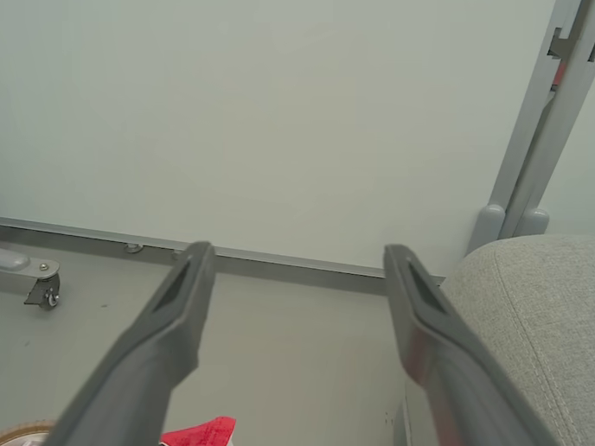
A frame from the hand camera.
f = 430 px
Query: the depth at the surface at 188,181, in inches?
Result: Approximately 30.6 in.
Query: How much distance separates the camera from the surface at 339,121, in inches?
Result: Approximately 27.0 in.
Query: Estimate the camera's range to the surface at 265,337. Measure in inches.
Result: Approximately 30.0 in.
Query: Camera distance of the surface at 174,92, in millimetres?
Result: Approximately 700 mm.
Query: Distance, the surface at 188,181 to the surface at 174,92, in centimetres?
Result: Approximately 15.7 cm.
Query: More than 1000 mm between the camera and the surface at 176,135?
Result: No.
